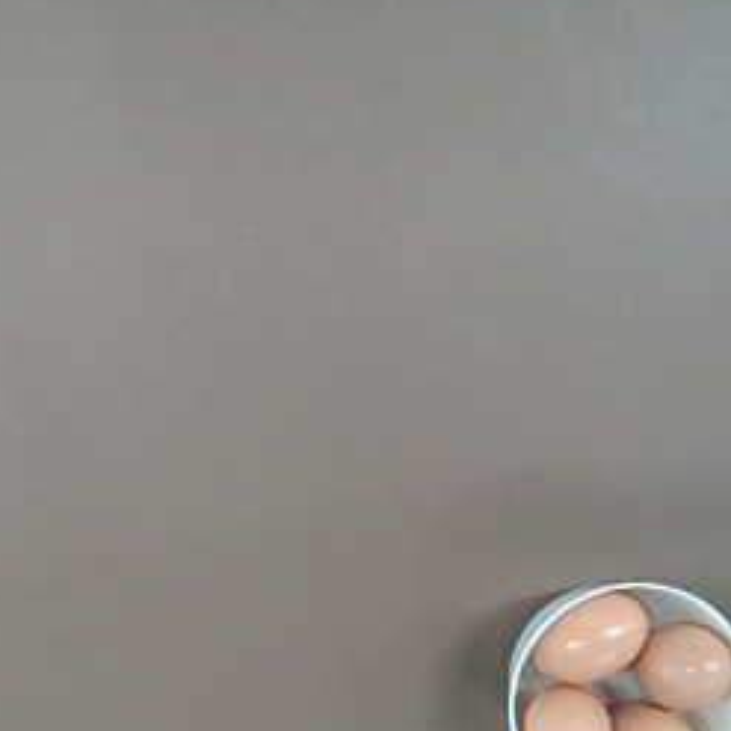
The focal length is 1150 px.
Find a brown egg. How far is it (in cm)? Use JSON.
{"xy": [599, 640], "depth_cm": 54.0}
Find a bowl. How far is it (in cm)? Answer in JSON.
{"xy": [723, 729], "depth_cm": 54.3}
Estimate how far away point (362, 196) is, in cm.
55.8
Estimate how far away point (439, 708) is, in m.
0.586
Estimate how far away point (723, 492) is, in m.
0.573
